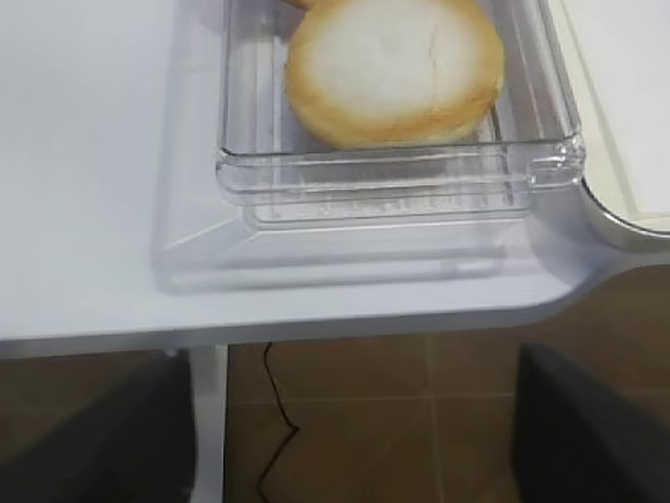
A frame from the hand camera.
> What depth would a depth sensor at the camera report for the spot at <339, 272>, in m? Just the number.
0.302
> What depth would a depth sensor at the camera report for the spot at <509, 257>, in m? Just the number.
0.303
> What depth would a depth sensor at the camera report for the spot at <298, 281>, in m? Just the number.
0.300
